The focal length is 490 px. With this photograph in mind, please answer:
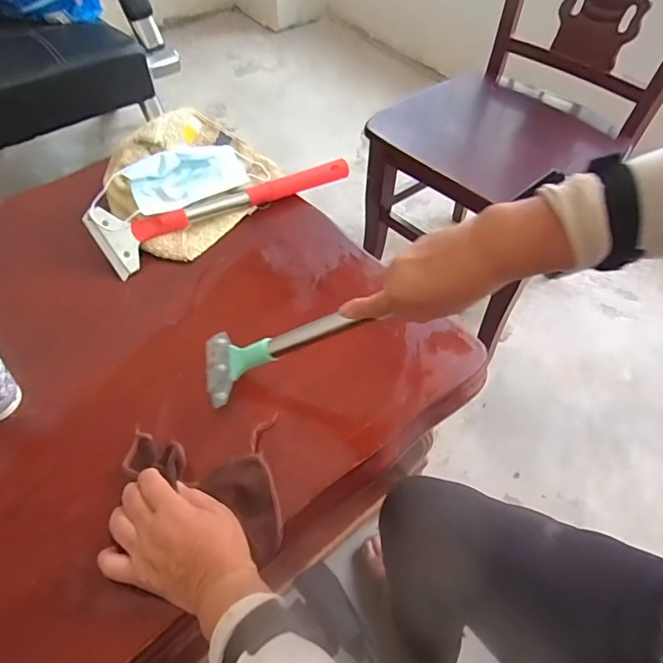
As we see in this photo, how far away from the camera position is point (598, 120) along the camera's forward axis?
3.488 feet

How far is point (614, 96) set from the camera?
976 millimetres

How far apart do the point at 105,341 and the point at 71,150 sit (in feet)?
4.064

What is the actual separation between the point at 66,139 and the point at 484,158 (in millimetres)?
1265

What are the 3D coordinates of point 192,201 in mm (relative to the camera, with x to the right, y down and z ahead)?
(-201, -189, 717)

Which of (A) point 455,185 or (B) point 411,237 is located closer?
(A) point 455,185

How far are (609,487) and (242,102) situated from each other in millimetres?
1668

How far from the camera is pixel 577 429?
41.90 inches

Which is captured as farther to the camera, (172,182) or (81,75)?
(81,75)

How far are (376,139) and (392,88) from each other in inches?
46.94

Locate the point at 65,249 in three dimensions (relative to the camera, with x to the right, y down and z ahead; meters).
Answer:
(-0.356, -0.109, 0.662)

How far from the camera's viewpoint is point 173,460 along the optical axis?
0.478 meters

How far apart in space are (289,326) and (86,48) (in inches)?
37.16

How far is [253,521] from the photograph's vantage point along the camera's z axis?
0.468 meters

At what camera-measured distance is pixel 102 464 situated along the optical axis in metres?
0.507

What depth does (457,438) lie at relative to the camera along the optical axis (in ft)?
3.385

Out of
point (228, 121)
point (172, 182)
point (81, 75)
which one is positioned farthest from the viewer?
point (228, 121)

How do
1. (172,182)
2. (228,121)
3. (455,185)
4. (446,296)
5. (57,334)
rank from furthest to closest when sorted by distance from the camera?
(228,121)
(455,185)
(172,182)
(57,334)
(446,296)

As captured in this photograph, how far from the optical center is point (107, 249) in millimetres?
659

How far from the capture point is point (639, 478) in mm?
1043

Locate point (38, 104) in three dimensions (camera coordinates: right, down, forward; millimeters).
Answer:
(-621, -483, 1051)

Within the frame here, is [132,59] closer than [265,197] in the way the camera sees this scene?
No

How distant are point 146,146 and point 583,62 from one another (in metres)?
0.875
